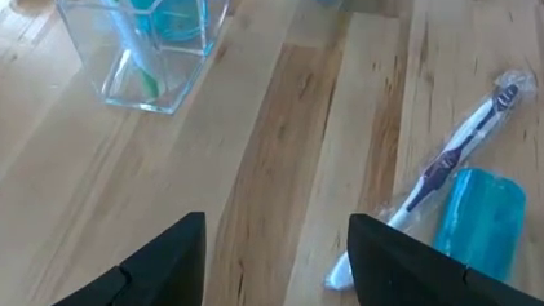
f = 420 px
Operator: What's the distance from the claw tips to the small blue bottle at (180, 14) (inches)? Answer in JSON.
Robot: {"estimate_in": 9.0}
